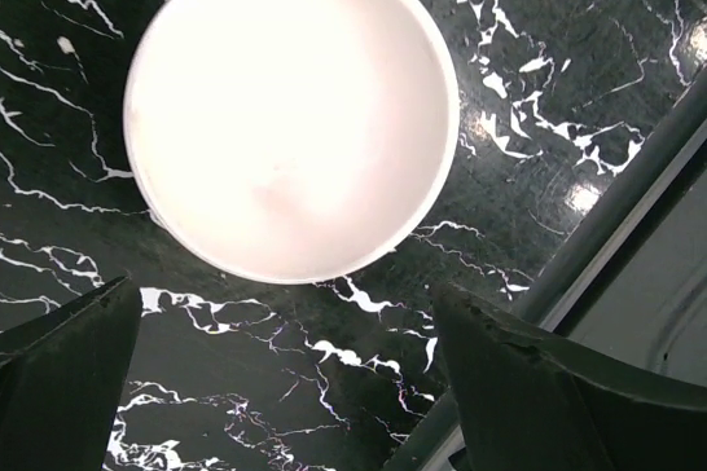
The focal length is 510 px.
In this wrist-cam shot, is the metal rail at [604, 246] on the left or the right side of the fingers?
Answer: right
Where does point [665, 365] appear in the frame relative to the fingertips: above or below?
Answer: below
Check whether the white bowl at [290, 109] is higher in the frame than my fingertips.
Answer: yes
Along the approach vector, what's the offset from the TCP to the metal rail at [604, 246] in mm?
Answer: 90
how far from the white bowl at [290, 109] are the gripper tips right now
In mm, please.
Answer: 98
